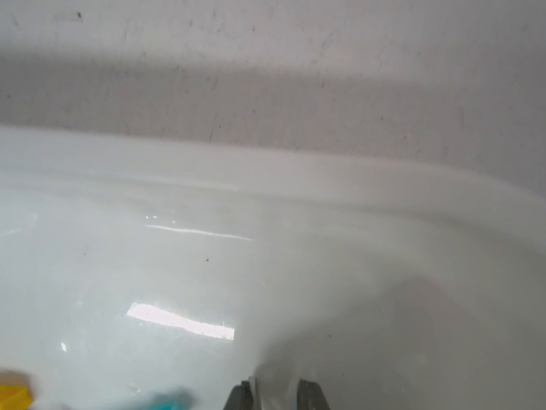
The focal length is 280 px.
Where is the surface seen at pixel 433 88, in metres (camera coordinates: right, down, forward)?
(0.055, -0.037, 0.105)

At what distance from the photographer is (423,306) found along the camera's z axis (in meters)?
0.101

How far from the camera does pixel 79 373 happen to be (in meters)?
0.102

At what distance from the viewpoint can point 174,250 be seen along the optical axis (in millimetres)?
101

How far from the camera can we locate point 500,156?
0.105 m

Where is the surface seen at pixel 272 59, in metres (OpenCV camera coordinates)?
(-0.001, -0.048, 0.106)

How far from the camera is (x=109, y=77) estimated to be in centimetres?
10.6

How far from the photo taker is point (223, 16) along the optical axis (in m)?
0.106

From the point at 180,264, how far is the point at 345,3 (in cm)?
10.4

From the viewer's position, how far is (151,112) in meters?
0.106

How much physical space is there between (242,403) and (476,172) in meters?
0.104

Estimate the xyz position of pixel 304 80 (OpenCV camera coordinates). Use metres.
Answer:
(0.011, -0.041, 0.106)

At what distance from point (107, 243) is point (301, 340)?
8.1 centimetres

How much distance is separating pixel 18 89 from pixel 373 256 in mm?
148

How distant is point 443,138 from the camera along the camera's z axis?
10.5 centimetres

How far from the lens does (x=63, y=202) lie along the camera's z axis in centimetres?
10.1

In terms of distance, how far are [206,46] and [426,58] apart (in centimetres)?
7.7
